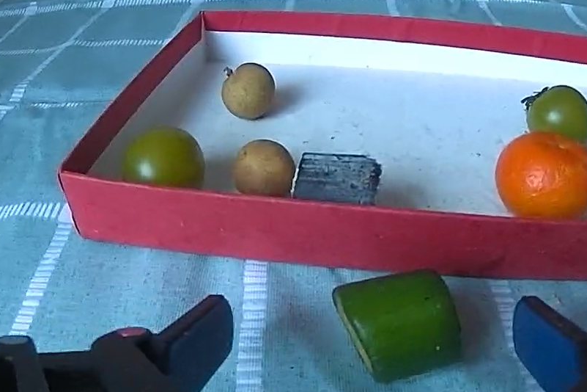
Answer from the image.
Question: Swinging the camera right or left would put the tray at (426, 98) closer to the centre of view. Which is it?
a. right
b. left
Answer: a.

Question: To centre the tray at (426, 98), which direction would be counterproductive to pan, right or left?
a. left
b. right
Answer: a.

